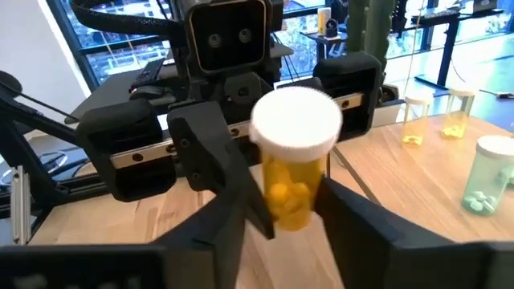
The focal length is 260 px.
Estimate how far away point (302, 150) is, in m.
0.075
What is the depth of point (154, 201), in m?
0.510
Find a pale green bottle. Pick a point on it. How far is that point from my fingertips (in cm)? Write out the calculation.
Where the fingertips would meet: pixel (287, 189), depth ≈ 10.9 cm
Pale green bottle: pixel (486, 181), depth ≈ 20.0 cm
Forward = object depth − fingertip depth = 20.0 − 10.9 = 9.1 cm
Right of the fingertips ≈ 16.3 cm
Down from the fingertips ≈ 1.0 cm
Distance = √(forward² + right² + down²) = √(9.1² + 16.3² + 1.0²) = 18.7 cm
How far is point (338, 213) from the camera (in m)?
0.085
